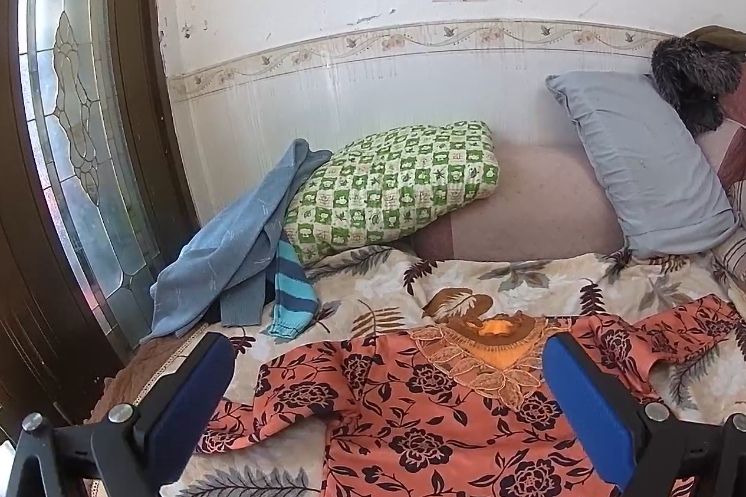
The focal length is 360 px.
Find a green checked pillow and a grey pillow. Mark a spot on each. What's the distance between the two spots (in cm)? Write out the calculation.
Green checked pillow: pixel (386, 185), depth ≈ 81.2 cm
Grey pillow: pixel (668, 198), depth ≈ 62.7 cm
Gap across the image ≈ 63.2 cm
Depth gap = 81.2 − 62.7 = 18.5 cm
Distance = √(gap across the image² + depth gap²) = √(63.2² + 18.5²) = 65.9 cm
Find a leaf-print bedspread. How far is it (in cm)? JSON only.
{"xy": [373, 292], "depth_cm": 75.1}
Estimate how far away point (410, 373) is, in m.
0.508
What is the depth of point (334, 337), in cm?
62.9
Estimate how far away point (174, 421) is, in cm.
6.8
